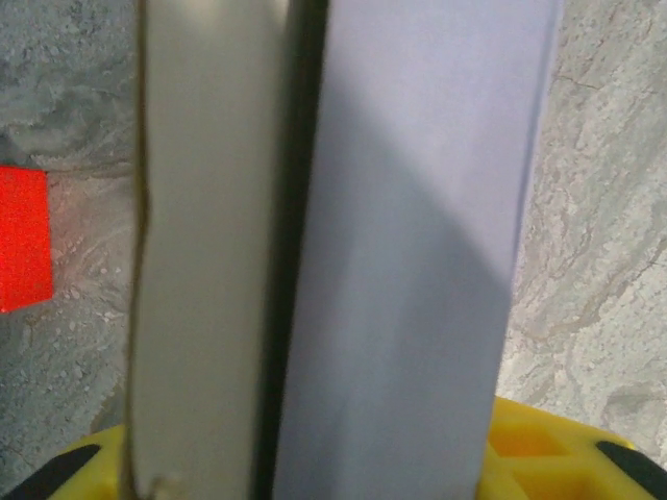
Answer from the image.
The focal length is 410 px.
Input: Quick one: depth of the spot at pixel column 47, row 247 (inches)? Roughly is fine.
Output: 7 inches
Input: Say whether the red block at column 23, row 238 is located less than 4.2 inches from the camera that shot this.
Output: no
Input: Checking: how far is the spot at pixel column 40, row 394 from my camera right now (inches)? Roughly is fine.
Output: 8 inches
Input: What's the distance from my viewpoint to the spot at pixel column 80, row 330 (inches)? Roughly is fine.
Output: 8 inches
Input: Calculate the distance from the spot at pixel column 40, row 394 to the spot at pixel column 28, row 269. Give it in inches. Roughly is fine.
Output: 3 inches
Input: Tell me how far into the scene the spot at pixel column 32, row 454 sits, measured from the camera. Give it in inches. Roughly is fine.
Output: 8 inches
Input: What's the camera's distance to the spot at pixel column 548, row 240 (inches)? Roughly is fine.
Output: 7 inches
